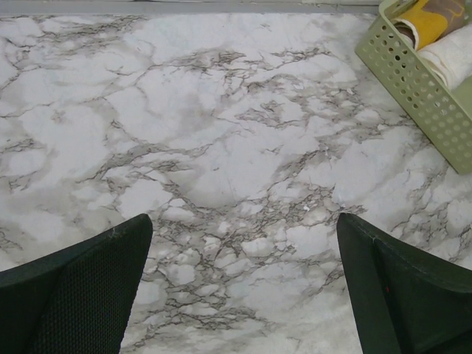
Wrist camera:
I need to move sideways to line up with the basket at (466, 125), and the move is 30.2 centimetres right.
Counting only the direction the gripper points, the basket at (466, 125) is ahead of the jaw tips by 26.4 centimetres.
